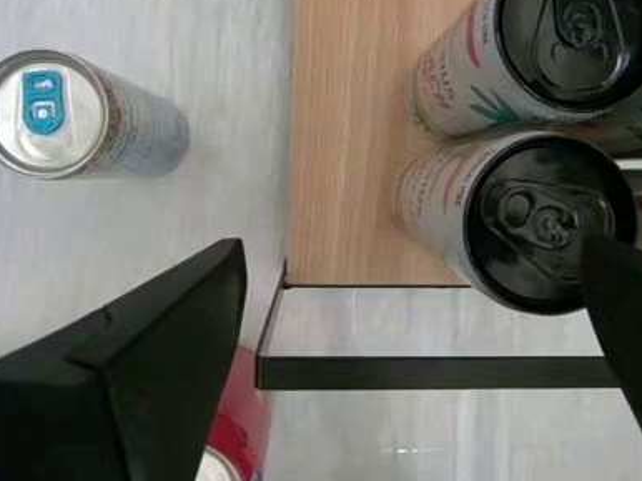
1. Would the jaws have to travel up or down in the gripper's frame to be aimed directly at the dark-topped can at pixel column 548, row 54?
up
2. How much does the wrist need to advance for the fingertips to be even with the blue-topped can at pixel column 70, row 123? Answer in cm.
approx. 11.1 cm
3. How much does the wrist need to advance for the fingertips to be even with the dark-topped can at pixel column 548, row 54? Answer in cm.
approx. 6.9 cm
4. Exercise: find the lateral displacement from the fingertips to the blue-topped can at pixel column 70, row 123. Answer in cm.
12.7 cm to the left
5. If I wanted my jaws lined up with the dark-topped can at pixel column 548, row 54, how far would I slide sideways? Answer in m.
0.045 m to the right
